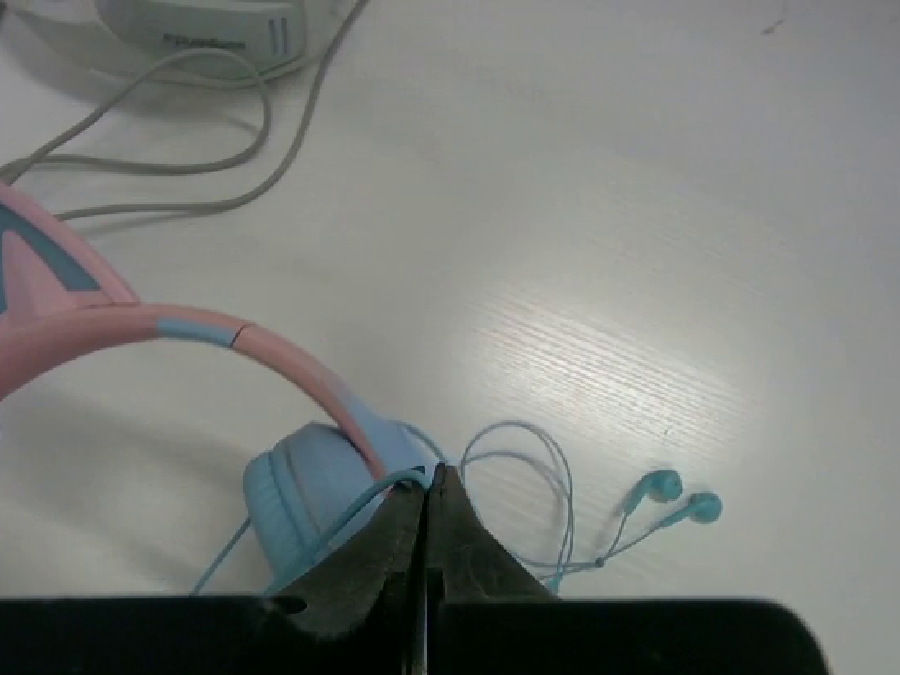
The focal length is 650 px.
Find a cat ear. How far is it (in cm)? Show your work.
Location: (27, 270)
Edge pixels: (1, 183), (42, 316)
Apparent span = √((42 − 1)² + (316 − 183)²) = 139 px
Physical span ≈ 3.8 cm
Depth = focal length × physical span / apparent span = 650 × 3.8 / 139 = 17.8 cm
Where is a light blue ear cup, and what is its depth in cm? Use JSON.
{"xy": [304, 483], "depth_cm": 18.9}
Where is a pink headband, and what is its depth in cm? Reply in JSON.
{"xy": [41, 303], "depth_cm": 18.1}
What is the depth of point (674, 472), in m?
0.353
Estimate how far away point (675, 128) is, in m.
0.387
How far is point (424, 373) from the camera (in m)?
0.352
